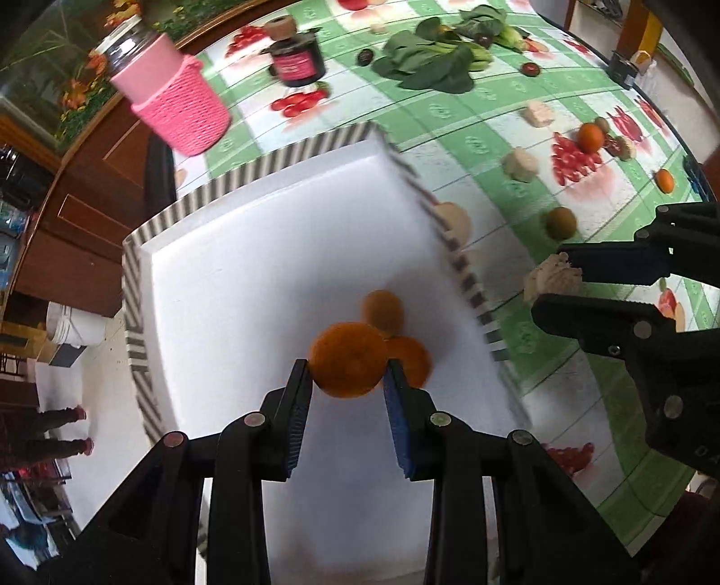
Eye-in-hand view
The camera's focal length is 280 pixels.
Input: What width must the gripper clear to close on the brownish-orange fruit near (348, 356)?
Output: About 1.2in
Input: So how far away from us is the tan round fruit near (381, 309) in this picture?
Output: About 6.1in
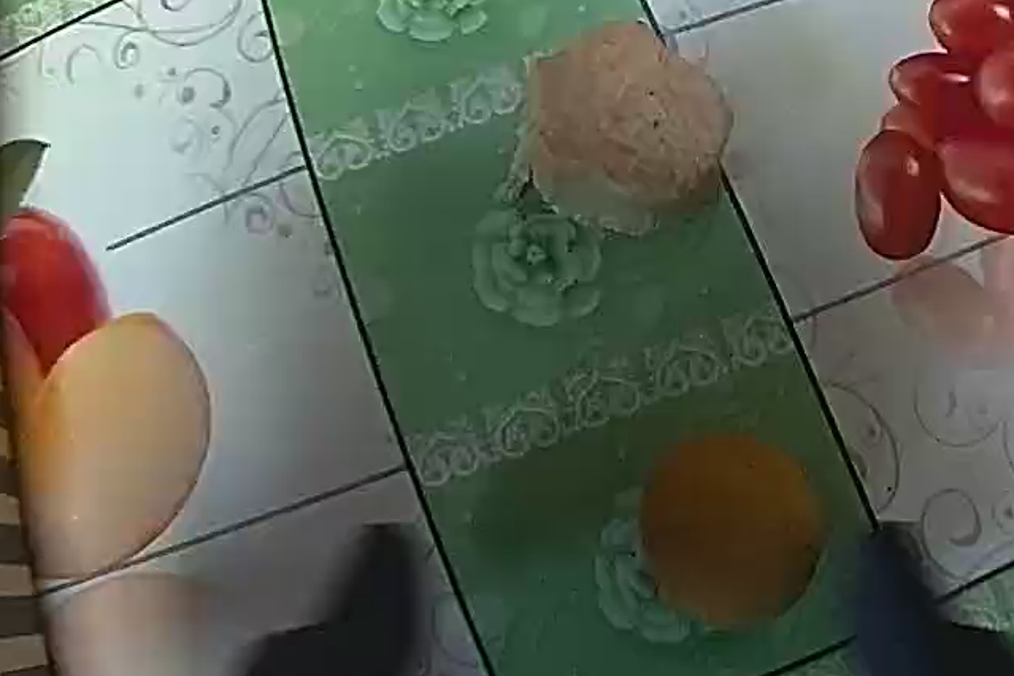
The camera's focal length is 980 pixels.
Input: What width must the gripper clear to close on the tan round fruit near (727, 521)?
Output: About 0.9in
Input: So how far away from us is the tan round fruit near (727, 521) in this picture?
Output: About 4.6in
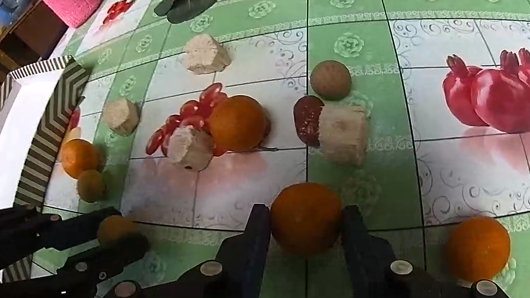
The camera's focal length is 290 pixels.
Input: What width must the gripper clear to close on the small round brown fruit near (331, 78)?
Output: About 0.9in
Input: So how far away from us is the orange near (304, 214) in this picture?
Output: About 4.4in
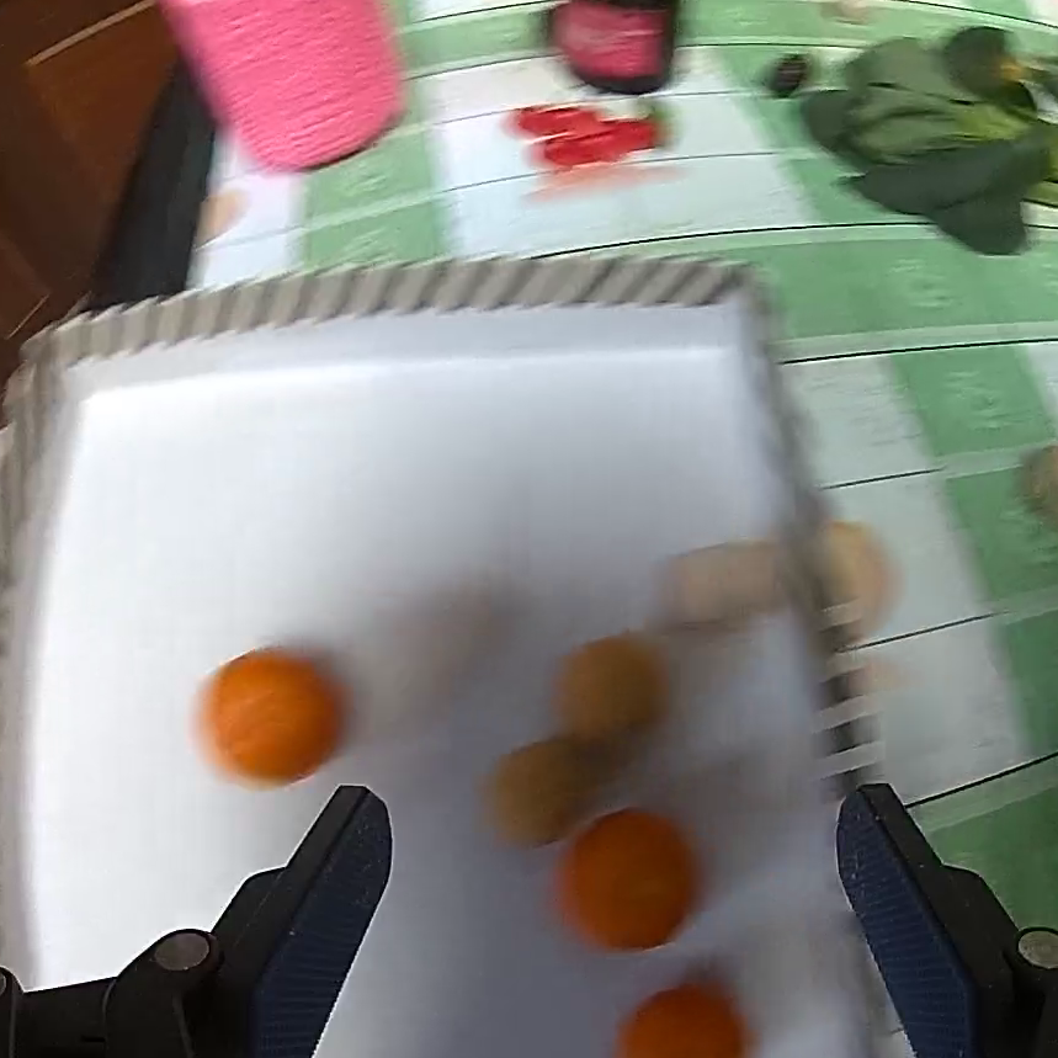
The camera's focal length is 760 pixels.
Input: What width must the gripper clear to close on the largest orange near (625, 868)?
Output: About 1.2in
Input: So how far away from us is the pink knitted container near (290, 52) in this picture?
Output: About 8.0in
